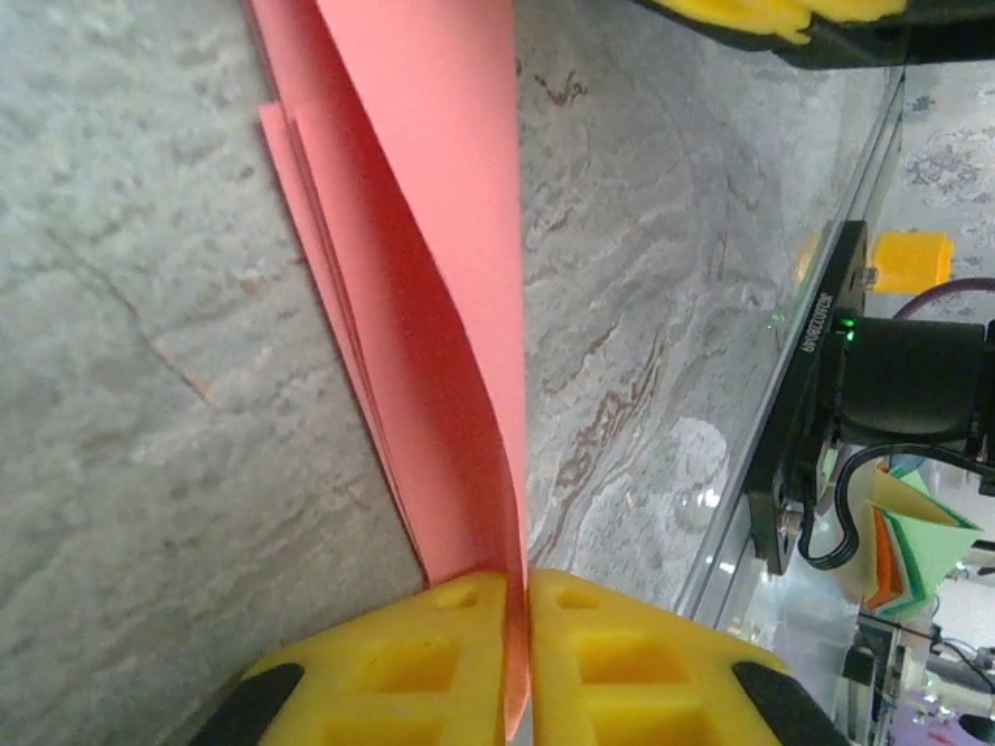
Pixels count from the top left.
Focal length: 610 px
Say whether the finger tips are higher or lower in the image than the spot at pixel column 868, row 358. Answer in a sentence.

In the image, the finger tips appear lower than the spot at pixel column 868, row 358.

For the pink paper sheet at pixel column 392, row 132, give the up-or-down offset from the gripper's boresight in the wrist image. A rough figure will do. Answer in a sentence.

To line the gripper up with the pink paper sheet at pixel column 392, row 132 in its own frame, it must move 7 centimeters up.

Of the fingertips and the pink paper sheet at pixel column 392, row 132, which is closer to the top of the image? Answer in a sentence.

The pink paper sheet at pixel column 392, row 132 is nearer the top of the image than the fingertips.

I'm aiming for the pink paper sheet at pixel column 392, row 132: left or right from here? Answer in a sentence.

Horizontally, the pink paper sheet at pixel column 392, row 132 is offset from the gripper to the left.

